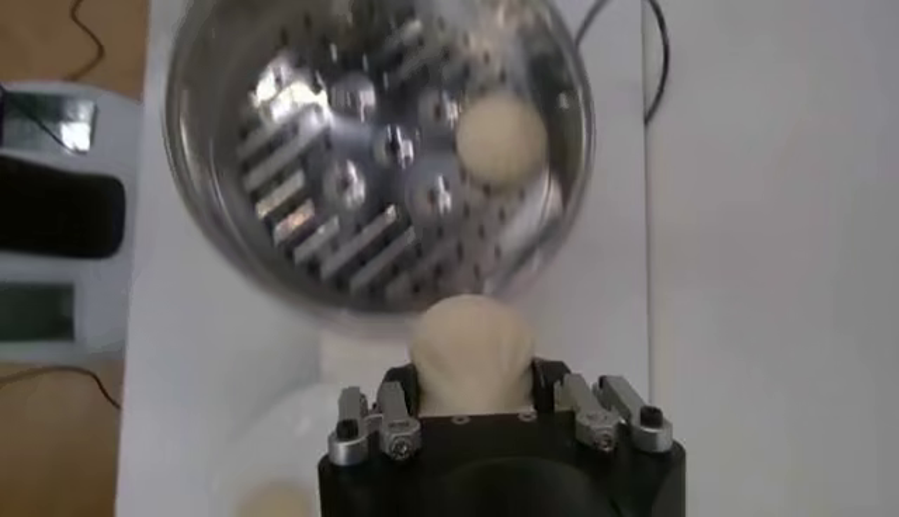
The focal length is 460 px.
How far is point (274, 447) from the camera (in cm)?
48.0
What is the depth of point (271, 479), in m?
0.479
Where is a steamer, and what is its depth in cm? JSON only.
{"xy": [371, 142], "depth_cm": 38.2}
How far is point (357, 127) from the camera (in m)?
0.381
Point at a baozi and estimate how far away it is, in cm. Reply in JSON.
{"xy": [503, 135], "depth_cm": 36.7}
